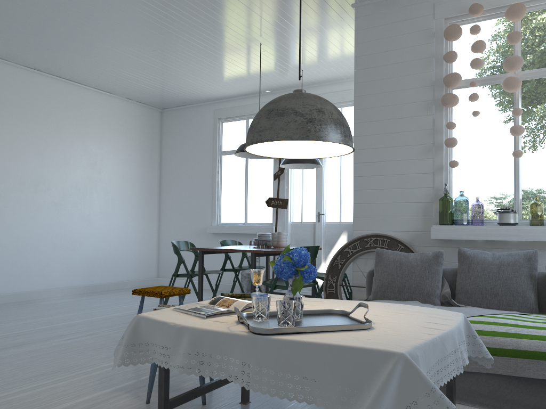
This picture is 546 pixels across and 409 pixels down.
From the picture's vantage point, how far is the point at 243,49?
21.6 ft

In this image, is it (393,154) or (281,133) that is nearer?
(281,133)

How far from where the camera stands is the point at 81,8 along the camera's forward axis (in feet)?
17.8

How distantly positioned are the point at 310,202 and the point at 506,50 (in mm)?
4197

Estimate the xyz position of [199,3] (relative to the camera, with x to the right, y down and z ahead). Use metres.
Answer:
(-0.83, -2.34, 5.28)

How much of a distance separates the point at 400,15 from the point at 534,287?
3.03 m

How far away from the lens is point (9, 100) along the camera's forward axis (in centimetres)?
723

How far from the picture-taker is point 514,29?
176 inches

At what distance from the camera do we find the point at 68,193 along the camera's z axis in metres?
8.08

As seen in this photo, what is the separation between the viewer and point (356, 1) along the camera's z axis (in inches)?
203

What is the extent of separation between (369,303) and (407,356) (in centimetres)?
114

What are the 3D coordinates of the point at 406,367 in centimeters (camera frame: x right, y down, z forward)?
(49, 57, 174)

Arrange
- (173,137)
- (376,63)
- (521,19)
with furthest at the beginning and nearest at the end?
1. (173,137)
2. (376,63)
3. (521,19)

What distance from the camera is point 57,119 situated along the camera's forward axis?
7921mm

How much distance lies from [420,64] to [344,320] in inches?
138

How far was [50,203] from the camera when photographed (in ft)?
25.6

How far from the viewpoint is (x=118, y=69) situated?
7504mm

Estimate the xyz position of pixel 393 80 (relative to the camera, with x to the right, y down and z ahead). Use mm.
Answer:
(1278, -1403, 5004)

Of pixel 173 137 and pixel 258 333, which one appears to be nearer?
pixel 258 333

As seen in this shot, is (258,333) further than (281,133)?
No

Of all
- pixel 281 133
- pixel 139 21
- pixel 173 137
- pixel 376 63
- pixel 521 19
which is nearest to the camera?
pixel 281 133

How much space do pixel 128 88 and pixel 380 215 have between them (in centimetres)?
558

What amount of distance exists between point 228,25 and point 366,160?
2.45m
